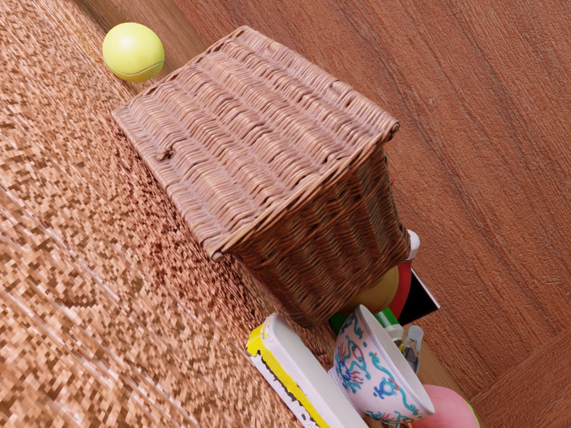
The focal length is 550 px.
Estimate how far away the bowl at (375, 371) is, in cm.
61.8
